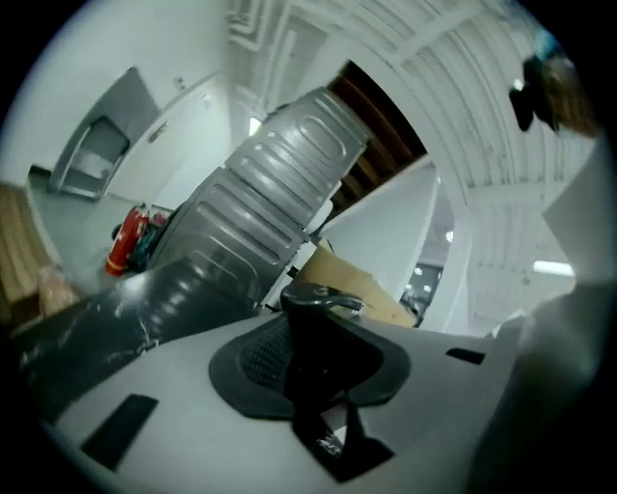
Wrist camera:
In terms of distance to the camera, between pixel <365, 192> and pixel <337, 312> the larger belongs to pixel <365, 192>.
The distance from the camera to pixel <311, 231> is 2.5 ft.
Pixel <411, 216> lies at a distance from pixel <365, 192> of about 2.7 ft.
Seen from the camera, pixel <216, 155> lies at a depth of 8.7 ft.
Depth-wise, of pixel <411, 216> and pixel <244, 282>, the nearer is pixel <244, 282>.
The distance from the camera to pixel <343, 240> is 6.4 ft.
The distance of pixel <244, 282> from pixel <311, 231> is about 1.4 ft.
